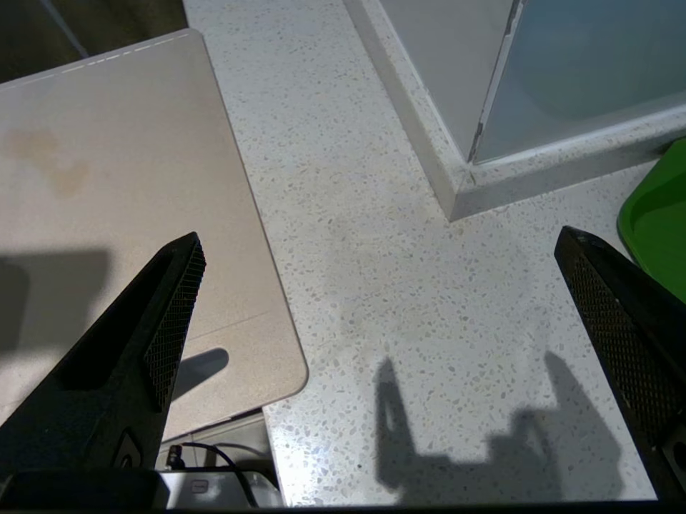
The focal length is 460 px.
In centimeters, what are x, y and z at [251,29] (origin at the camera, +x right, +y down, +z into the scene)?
(-9.4, -23.2, 46.8)

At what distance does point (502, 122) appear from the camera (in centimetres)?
29.8

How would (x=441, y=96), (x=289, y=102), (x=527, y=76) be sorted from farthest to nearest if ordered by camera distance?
(x=289, y=102) > (x=441, y=96) > (x=527, y=76)

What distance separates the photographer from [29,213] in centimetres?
38.1

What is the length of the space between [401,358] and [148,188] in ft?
0.819

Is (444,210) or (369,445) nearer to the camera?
(369,445)

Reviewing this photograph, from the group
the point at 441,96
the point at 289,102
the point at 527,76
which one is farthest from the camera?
the point at 289,102

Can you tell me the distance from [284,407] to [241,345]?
0.054 m

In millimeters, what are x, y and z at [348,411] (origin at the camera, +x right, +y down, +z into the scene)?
(3, 101, 301)

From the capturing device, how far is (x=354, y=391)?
306 millimetres

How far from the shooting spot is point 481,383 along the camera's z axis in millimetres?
305

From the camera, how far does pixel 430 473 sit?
0.283 meters

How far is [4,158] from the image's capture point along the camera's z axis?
0.409 m

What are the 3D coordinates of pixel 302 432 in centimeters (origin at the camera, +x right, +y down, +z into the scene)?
(-2.7, 11.4, 29.6)

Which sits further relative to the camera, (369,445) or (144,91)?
(144,91)

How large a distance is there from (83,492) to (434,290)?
29.7cm

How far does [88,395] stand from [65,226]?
1.187 ft

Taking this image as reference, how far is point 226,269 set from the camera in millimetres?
349

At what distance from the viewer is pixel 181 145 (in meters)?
0.404

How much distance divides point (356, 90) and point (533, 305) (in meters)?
0.245

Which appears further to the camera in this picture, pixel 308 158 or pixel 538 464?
pixel 308 158

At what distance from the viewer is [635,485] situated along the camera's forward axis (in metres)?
0.274

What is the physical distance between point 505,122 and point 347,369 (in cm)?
19.4
